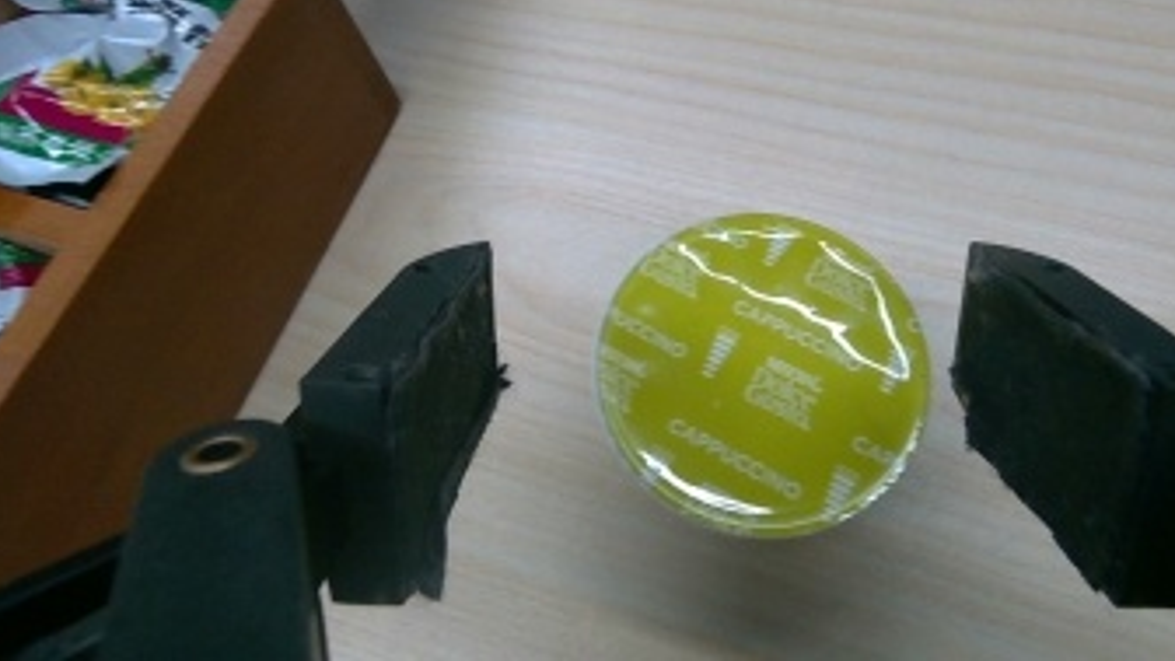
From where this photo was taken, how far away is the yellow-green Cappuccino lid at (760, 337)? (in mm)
Roughly 122 mm from the viewpoint.
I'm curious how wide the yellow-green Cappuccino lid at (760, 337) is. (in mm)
Something like 52 mm.
